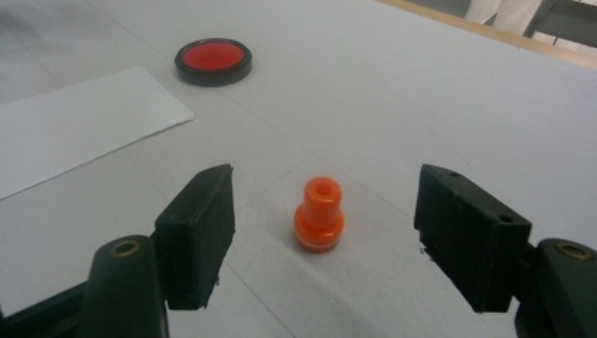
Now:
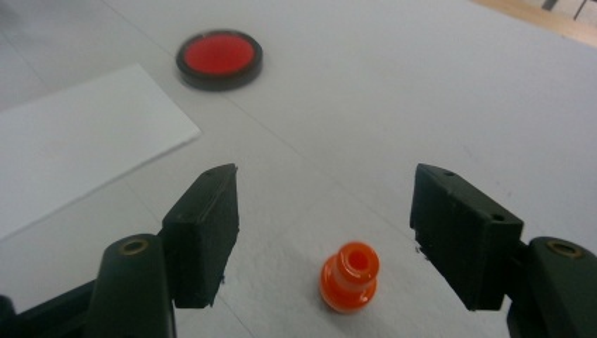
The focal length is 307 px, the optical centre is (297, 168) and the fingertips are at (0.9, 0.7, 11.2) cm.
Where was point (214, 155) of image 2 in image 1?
[206, 134]
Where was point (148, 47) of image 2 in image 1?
[150, 53]
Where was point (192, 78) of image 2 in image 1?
[188, 75]
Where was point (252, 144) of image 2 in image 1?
[241, 126]
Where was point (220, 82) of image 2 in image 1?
[213, 79]
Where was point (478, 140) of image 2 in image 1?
[442, 123]
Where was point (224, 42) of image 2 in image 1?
[218, 48]
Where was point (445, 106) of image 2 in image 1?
[414, 97]
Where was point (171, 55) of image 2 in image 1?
[170, 59]
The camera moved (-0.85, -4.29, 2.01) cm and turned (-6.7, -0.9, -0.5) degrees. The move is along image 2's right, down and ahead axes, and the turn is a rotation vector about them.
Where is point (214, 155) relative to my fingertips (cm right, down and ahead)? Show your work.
In image 1: (206, 134)
Lens distortion: small
Without the rotation = (206, 134) rotated by (6.7, 0.9, 0.5) degrees = (210, 96)
Disparity in y = 96 - 155 = -59 px
Pixels from centre = 96 - 168 = -72 px
Depth = (focal length · move down - pixels from centre · move ahead) / disparity = (307 · (-4.29) - (-72) · 2.01) / (-59) = (-1317.03 - (-144.72)) / (-59) = -1172.31 / (-59) = 19.9 cm
Right of the camera = (x - centre x) · depth / focal length = (214 - 297) · 19.9 / 307 = -5.4 cm
Down from the camera = (y - centre y) · depth / focal length = (155 - 168) · 19.9 / 307 = -0.8 cm
From the fingertips = (right, down, depth) - fingertips = (-5.4, -0.8, 19.9) - (0.9, 0.7, 11.2) = (-6.3, -1.5, 8.7) cm
Between the fingers? no
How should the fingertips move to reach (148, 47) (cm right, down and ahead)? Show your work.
In image 1: (150, 53)
Lens distortion: small
Without the rotation = (150, 53) rotated by (6.7, 0.9, 0.5) degrees = (149, 10)
Disparity in y = 10 - 47 = -37 px
Pixels from centre = 10 - 168 = -158 px
Depth = (focal length · move down - pixels from centre · move ahead) / disparity = (307 · (-4.29) - (-158) · 2.01) / (-37) = (-1317.03 - (-317.58)) / (-37) = -999.45 / (-37) = 27.0 cm
Right of the camera ≈ -13.2 cm
Down from the camera ≈ -10.8 cm
From the fingertips = (right, down, depth) - fingertips = (-13.2, -10.8, 27.0) - (0.9, 0.7, 11.2) = (-14.1, -11.5, 15.8) cm
Between the fingers? no
